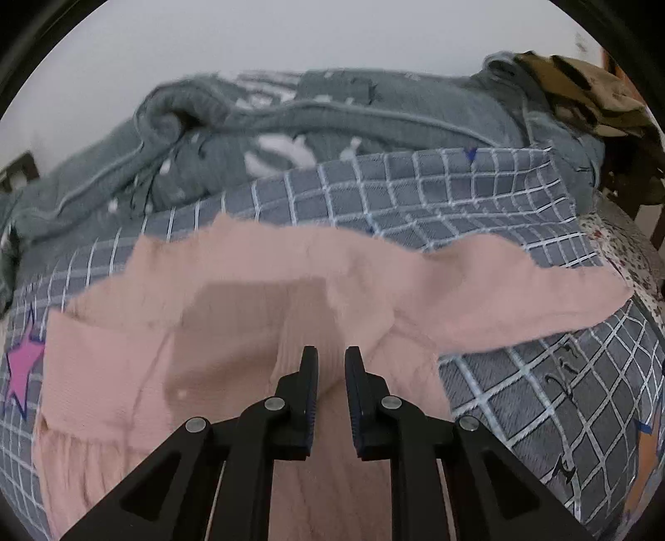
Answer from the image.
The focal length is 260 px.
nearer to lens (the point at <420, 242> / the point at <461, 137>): The point at <420, 242>.
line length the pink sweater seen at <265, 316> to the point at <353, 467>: 12 cm.
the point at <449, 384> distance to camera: 15 cm.
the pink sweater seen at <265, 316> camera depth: 19 cm.
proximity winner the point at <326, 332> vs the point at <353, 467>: The point at <353, 467>.
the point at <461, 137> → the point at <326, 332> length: 35 cm.
